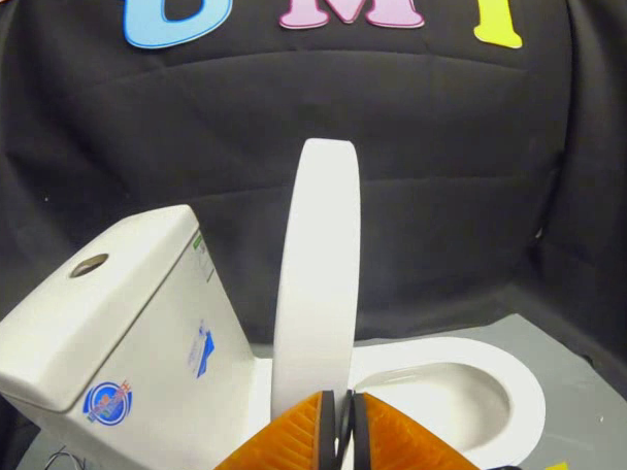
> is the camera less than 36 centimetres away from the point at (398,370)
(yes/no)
no
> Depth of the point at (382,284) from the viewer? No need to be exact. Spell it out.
one hundred three centimetres
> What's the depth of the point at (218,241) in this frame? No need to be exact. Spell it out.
ninety-one centimetres
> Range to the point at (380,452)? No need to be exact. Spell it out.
eight centimetres
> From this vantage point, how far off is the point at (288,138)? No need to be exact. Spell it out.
eighty centimetres
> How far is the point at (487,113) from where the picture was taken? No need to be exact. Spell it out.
seventy-nine centimetres
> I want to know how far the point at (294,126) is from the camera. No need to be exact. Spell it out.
seventy-eight centimetres
